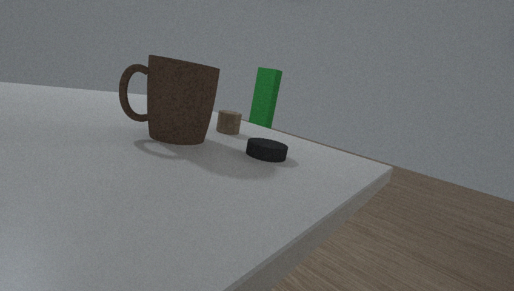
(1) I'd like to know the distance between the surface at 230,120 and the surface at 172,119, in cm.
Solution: 14.3 cm
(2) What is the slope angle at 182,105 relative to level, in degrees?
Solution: 86°
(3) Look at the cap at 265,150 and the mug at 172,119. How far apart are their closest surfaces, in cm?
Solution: 6.2 cm
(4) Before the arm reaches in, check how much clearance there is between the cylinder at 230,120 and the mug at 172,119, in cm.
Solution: 5.6 cm
